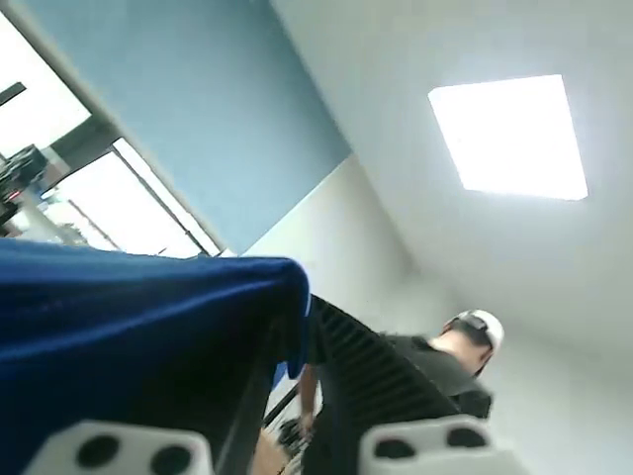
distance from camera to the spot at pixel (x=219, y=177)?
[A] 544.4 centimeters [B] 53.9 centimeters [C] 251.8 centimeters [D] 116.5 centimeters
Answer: [C] 251.8 centimeters
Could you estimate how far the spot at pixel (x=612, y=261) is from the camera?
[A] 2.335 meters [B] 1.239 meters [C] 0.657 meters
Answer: [A] 2.335 meters
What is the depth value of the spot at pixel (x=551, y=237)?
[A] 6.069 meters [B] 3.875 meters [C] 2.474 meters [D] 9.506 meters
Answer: [C] 2.474 meters
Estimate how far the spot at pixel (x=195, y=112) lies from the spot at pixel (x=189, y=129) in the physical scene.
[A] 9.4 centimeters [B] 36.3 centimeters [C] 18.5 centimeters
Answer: [A] 9.4 centimeters
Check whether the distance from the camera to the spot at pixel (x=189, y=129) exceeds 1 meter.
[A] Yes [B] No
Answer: [A] Yes
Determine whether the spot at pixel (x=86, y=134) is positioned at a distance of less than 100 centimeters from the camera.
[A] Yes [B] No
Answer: [B] No
